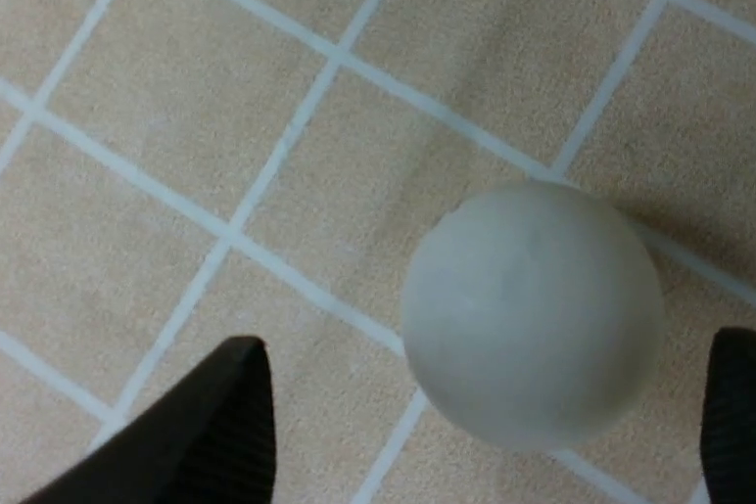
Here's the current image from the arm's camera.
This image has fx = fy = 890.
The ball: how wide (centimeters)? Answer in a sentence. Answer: The ball is roughly 3.7 centimetres across.
